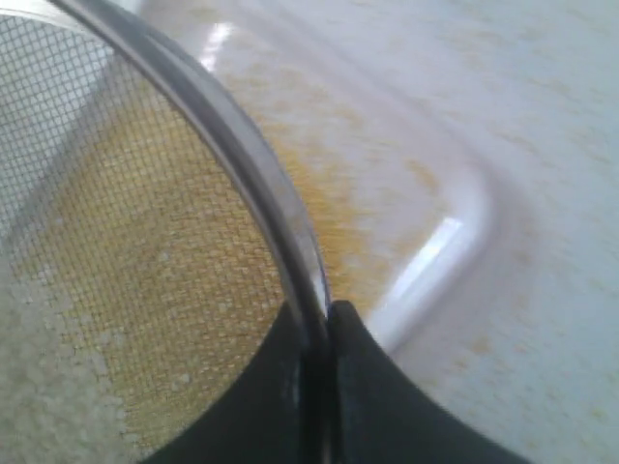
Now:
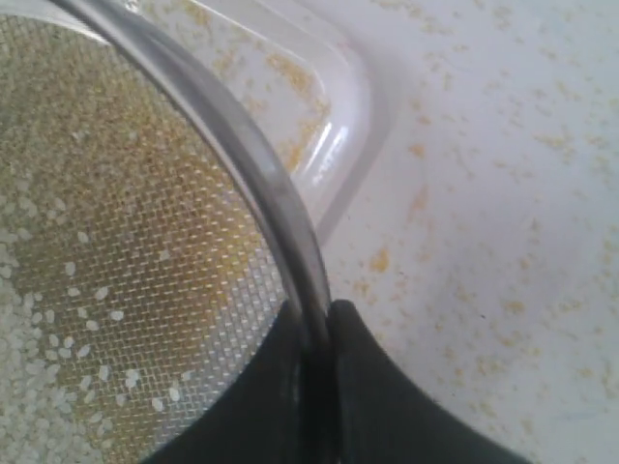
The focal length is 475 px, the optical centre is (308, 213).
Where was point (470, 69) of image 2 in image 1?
[571, 196]
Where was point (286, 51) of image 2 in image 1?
[422, 159]
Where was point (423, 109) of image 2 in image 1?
[527, 221]
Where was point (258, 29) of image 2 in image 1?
[403, 140]
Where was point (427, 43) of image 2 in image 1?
[538, 172]
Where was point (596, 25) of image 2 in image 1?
out of view
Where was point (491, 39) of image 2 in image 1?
[591, 177]
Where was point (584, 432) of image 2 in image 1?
out of view
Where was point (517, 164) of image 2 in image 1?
[601, 279]
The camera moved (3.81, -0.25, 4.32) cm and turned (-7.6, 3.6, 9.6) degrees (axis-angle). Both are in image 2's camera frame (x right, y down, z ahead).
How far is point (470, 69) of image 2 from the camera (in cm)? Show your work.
In image 1: (571, 196)
Lens distortion: small
Corrected for the turn = (571, 196) rotated by (7.6, -3.6, -9.6) degrees = (526, 93)
Parallax in x = 526 - 470 = 56 px
Pixels from centre = 526 - 308 = 218 px
Depth = (focal length · move right - pixels from centre · move ahead) / parallax = (475 · 3.81 - 218 · 4.32) / 56 = (1809.75 - 941.76) / 56 = 867.99 / 56 = 15.5 cm
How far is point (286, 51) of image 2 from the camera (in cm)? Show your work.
In image 1: (422, 159)
Lens distortion: small
Corrected for the turn = (422, 159) rotated by (7.6, -3.6, -9.6) degrees = (378, 79)
Parallax in x = 378 - 286 = 92 px
Pixels from centre = 378 - 308 = 70 px
Depth = (focal length · move right - pixels from centre · move ahead) / parallax = (475 · 3.81 - 70 · 4.32) / 92 = (1809.75 - 302.4) / 92 = 1507.35 / 92 = 16.4 cm
